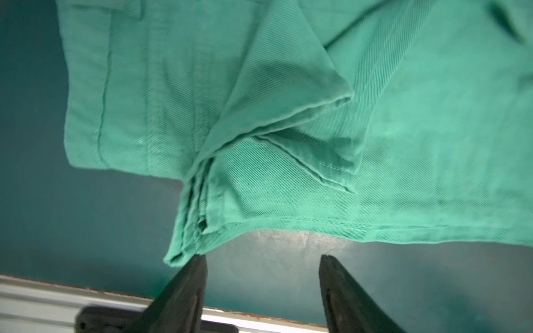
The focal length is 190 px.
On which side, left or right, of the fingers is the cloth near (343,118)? right
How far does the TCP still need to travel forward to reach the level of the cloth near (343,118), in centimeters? 10.8
